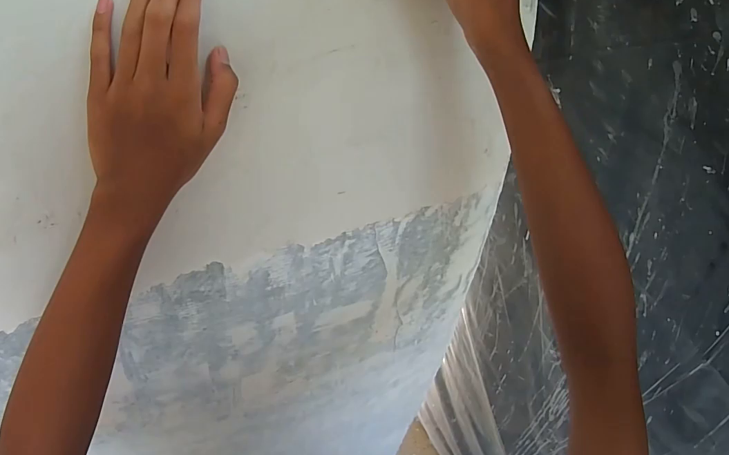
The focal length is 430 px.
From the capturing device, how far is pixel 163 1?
209 millimetres

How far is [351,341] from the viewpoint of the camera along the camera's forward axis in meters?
0.542

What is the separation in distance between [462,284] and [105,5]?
545 millimetres

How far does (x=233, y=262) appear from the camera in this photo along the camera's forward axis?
15.03 inches

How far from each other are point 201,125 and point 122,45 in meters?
0.076

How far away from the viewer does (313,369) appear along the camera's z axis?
0.539m

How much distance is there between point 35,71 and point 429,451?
1.752 m

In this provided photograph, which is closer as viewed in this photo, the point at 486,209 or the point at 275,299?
the point at 275,299

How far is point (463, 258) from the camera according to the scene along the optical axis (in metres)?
0.563

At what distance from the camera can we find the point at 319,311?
477mm

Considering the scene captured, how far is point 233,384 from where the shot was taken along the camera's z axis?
482 millimetres

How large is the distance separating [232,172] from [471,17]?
0.722ft

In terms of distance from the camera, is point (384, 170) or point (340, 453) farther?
point (340, 453)

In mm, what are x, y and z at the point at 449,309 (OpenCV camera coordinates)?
(130, 121, 622)

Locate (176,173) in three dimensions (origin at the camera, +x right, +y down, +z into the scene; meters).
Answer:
(-0.128, -0.037, 0.269)

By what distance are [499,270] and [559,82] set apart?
1.160ft

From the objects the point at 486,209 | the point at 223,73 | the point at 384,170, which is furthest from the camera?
the point at 486,209

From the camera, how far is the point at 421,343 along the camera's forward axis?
0.641 metres

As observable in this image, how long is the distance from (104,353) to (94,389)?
1.19 inches

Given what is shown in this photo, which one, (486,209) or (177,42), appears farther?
(486,209)

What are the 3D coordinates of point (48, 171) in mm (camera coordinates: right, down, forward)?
(-223, -40, 240)

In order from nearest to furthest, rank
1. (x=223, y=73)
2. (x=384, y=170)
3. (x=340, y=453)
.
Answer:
(x=223, y=73) → (x=384, y=170) → (x=340, y=453)

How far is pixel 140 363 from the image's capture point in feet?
1.284
